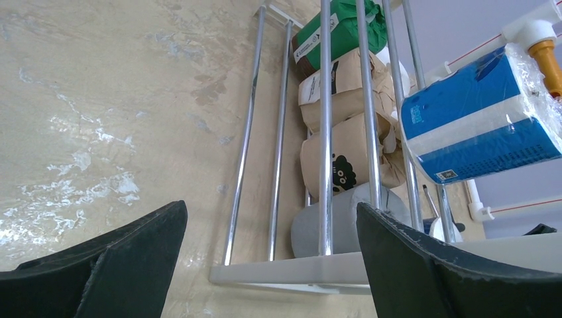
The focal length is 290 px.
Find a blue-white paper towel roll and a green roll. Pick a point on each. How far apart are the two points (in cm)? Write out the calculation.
Blue-white paper towel roll: at (480, 120), depth ≈ 24.2 cm
Green roll: at (344, 36), depth ≈ 41.8 cm
Offset in the image plane ≈ 16.9 cm
Depth offset = 41.8 - 24.2 = 17.6 cm
Distance = √(offset in the image plane² + depth offset²) = √(16.9² + 17.6²) = 24.4 cm
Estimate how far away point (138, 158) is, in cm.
32.2
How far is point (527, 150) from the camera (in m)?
0.23
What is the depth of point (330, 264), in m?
0.18
